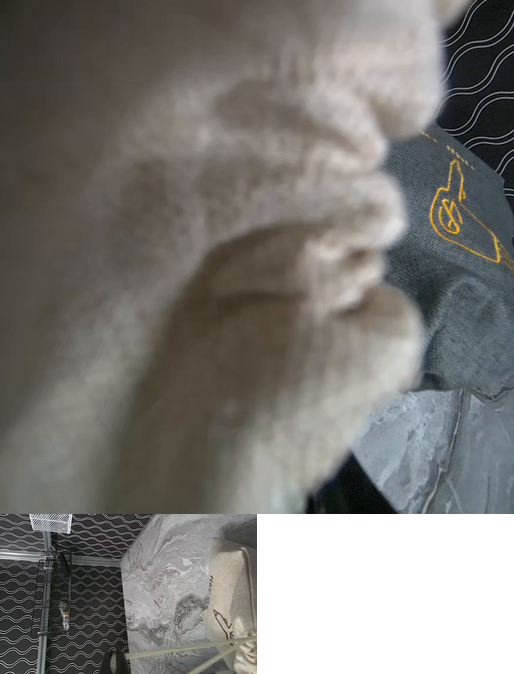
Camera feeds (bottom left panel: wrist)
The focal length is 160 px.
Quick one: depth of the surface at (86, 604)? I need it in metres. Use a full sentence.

The surface at (86, 604) is at a depth of 0.831 metres.

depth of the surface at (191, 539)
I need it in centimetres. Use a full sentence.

The camera is separated from the surface at (191, 539) by 41.9 centimetres.

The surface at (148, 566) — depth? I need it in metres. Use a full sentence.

The surface at (148, 566) lies at roughly 0.618 metres from the camera.

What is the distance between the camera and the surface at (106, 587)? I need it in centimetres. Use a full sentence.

The estimated depth of the surface at (106, 587) from the camera is 89.8 centimetres.

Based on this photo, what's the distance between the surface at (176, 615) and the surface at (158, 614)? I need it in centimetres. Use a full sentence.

The 3D distance between the surface at (176, 615) and the surface at (158, 614) comes to 9.3 centimetres.

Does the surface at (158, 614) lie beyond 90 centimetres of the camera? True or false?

False

